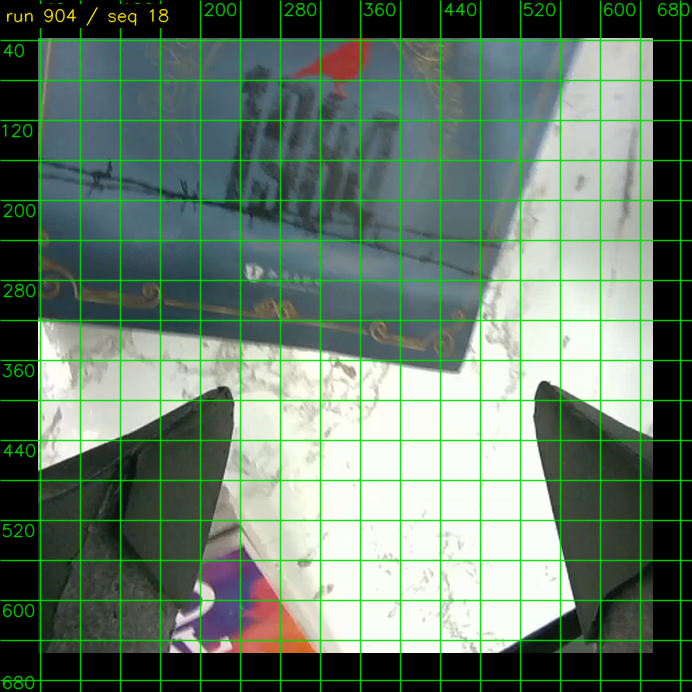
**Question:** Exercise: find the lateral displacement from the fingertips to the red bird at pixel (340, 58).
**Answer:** 1 cm left

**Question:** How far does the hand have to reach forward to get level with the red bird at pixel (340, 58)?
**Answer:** Roughly 7 cm

